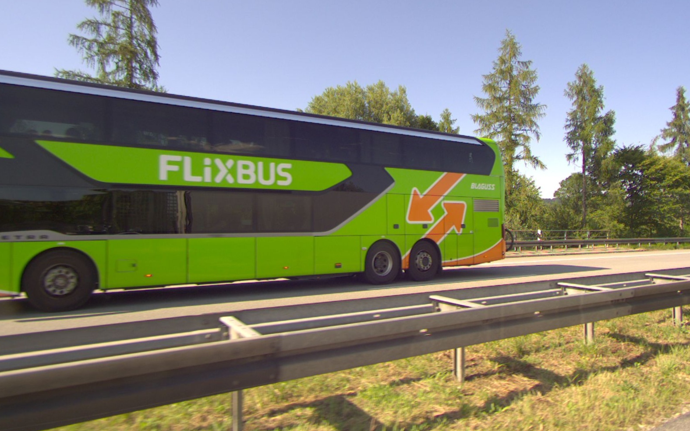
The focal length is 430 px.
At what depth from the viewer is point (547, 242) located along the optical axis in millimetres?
24278

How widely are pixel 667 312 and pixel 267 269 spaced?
7.00m

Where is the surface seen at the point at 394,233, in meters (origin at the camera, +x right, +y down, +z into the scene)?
(1.27, 0.45, 10.99)

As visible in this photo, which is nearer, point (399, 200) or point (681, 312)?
point (681, 312)

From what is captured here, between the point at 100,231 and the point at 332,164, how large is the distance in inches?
194

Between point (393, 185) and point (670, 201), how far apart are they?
102ft

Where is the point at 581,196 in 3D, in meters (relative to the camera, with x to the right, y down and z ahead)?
(18.22, -1.38, 32.98)

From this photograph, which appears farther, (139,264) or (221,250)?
(221,250)

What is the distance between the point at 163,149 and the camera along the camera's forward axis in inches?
328

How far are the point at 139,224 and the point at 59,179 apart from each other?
1443 mm

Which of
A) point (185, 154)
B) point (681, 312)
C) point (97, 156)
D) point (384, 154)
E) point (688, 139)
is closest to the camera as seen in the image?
point (681, 312)

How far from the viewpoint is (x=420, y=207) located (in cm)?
1144

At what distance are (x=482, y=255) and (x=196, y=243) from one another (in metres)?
8.05

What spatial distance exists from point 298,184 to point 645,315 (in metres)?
6.75

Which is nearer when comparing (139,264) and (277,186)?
(139,264)

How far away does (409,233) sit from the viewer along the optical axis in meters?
11.2

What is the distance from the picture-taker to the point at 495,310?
3.55 meters

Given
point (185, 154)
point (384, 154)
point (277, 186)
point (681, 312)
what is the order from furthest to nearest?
point (384, 154), point (277, 186), point (185, 154), point (681, 312)

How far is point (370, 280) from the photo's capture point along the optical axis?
10.6 m

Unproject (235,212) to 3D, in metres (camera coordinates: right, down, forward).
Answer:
(-2.29, -0.06, 9.04)

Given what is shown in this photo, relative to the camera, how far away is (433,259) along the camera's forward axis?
11.7 meters

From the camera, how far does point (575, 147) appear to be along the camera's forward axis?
1322 inches

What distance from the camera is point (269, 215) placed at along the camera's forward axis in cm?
935
